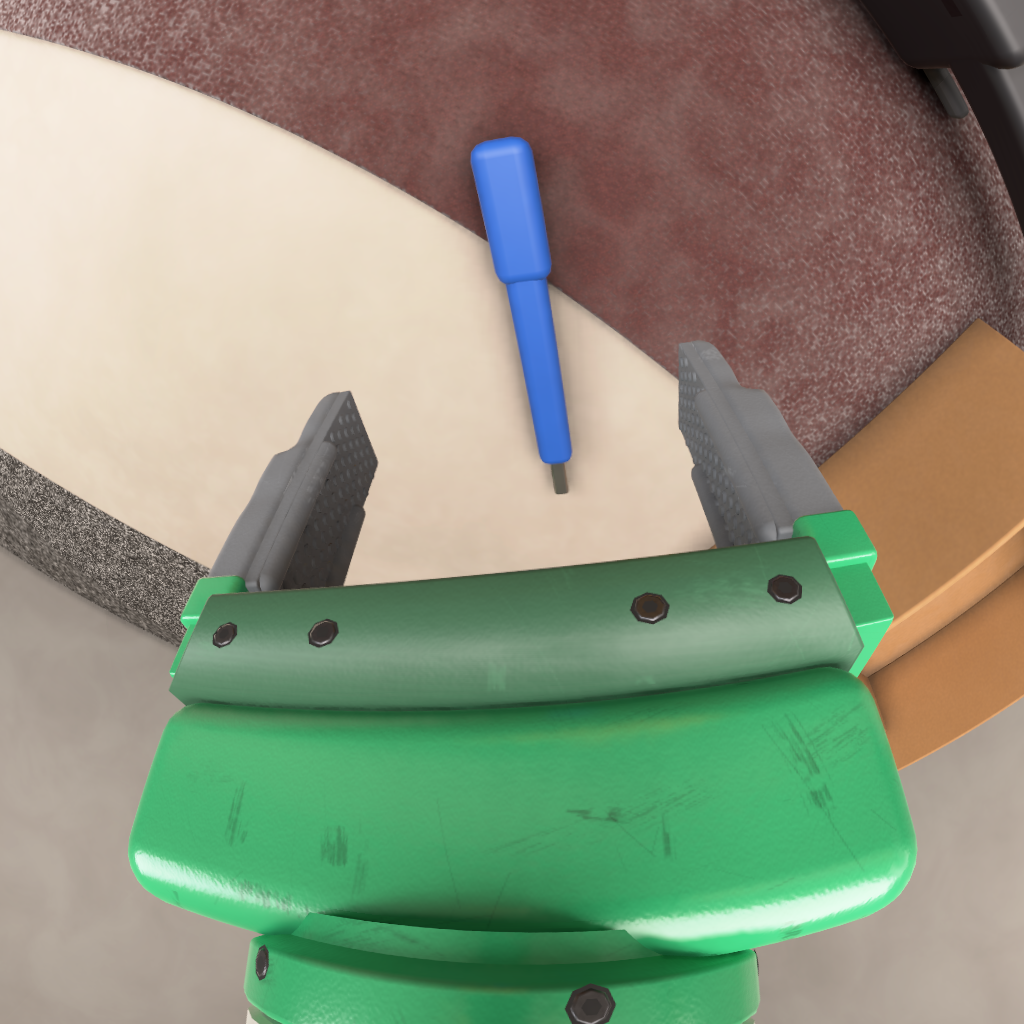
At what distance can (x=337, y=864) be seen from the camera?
43mm

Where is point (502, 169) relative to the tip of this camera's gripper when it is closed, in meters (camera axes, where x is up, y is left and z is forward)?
(0.171, 0.007, 0.113)

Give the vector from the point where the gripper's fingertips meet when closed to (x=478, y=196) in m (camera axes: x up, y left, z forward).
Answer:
(0.165, 0.022, 0.135)

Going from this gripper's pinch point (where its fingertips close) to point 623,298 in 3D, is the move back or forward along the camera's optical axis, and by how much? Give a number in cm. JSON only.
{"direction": "forward", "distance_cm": 19.5}

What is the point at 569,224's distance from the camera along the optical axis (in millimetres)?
310

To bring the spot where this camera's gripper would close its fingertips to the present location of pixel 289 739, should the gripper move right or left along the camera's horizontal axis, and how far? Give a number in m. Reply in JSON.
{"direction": "left", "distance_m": 0.028}

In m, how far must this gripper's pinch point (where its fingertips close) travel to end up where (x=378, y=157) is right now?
0.252

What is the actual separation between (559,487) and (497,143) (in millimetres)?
285

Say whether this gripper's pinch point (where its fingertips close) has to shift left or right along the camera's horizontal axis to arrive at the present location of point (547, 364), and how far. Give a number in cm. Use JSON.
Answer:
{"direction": "right", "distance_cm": 2.4}

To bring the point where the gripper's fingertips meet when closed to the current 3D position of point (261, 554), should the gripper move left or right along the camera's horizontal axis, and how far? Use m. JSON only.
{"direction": "left", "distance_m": 0.052}

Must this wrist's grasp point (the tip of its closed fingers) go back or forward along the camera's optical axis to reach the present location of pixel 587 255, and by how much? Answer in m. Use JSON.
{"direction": "forward", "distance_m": 0.174}

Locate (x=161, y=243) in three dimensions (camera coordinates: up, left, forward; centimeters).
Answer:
(21.2, 27.7, 31.0)

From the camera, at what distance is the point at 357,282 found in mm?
346

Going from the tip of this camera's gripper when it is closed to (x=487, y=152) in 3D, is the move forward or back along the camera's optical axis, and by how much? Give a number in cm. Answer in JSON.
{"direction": "forward", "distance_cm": 10.7}

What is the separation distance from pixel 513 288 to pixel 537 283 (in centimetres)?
1.6

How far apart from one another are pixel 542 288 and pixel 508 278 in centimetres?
2.4

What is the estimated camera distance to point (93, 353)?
0.370m

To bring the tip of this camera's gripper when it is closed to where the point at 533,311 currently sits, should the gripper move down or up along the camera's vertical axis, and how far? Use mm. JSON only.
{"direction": "up", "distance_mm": 103}

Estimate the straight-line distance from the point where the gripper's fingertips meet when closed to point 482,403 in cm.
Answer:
27.3

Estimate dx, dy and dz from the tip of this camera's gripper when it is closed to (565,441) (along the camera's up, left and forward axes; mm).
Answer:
(25, -41, 265)
